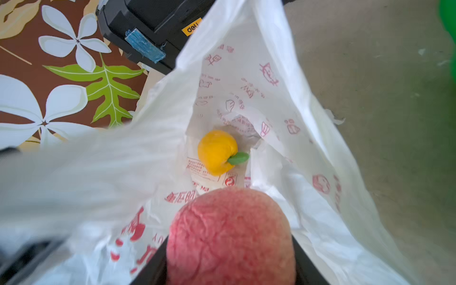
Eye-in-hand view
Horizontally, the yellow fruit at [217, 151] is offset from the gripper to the left.
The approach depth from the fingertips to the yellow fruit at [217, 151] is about 14.3 cm.
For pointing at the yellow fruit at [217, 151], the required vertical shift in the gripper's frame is down.
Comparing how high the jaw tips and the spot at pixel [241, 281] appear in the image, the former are higher.
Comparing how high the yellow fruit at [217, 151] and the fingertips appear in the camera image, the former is higher.
